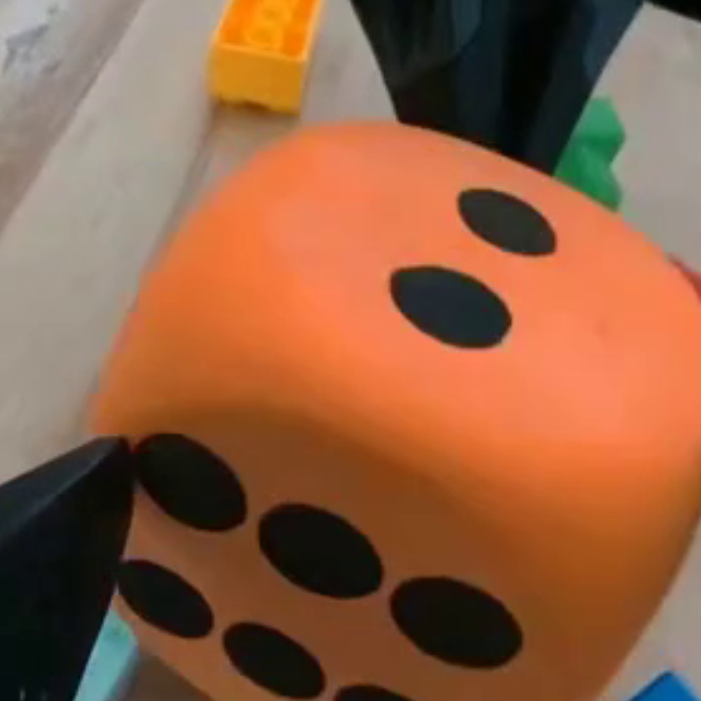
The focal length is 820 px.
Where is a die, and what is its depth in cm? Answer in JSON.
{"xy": [417, 450], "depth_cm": 8.8}
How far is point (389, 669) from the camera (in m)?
0.108
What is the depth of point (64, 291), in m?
0.214
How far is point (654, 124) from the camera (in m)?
0.317
